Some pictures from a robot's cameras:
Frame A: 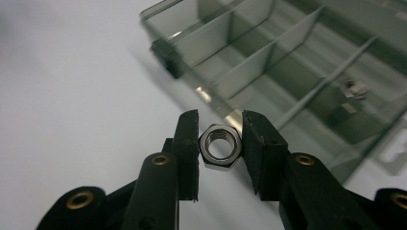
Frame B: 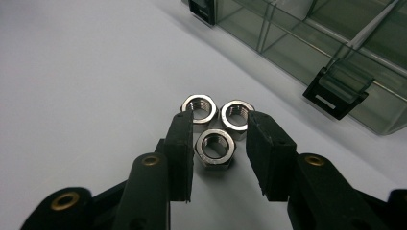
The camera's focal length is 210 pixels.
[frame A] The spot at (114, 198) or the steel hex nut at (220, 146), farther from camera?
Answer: the steel hex nut at (220, 146)
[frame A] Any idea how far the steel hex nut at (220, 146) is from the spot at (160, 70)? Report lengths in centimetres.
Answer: 9.6 cm
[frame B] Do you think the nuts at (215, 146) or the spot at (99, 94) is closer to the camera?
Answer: the nuts at (215, 146)
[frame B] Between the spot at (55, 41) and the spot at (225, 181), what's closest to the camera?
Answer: the spot at (225, 181)
